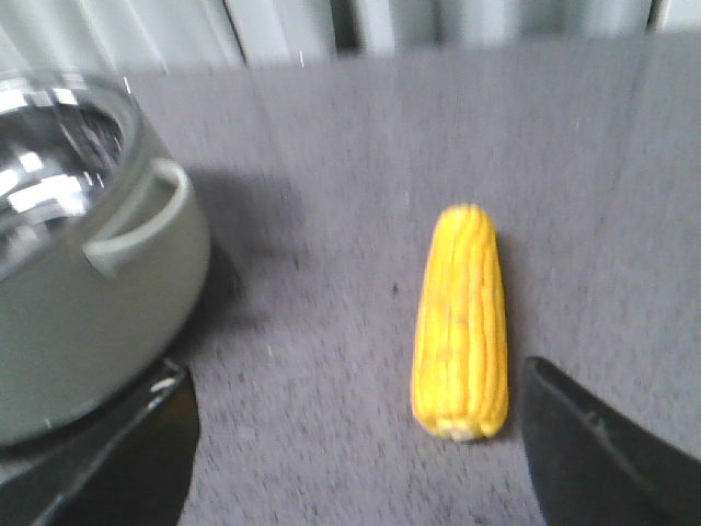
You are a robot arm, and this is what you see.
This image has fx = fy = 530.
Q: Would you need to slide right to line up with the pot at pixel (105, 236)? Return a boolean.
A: false
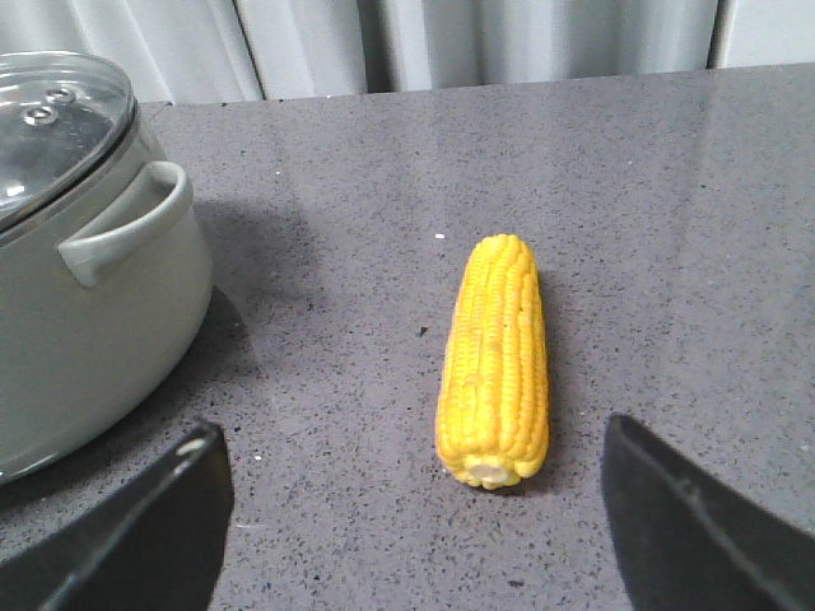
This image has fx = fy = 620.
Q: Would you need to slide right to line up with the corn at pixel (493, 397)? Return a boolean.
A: true
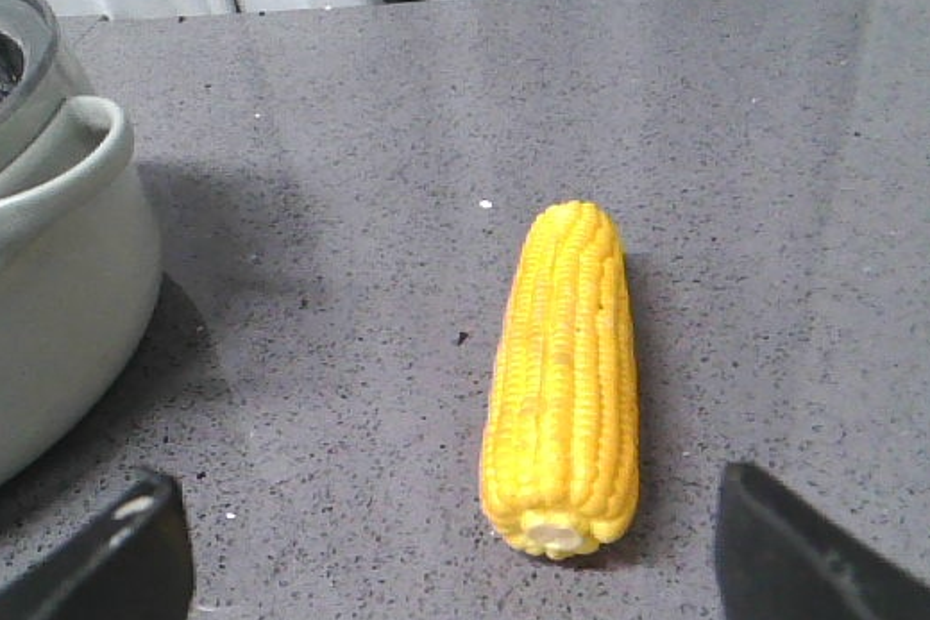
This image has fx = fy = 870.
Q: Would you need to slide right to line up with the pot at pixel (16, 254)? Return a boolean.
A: false
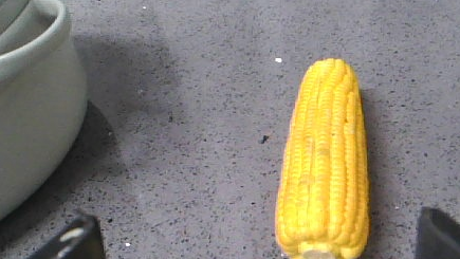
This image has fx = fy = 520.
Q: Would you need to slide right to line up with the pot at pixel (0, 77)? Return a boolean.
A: false
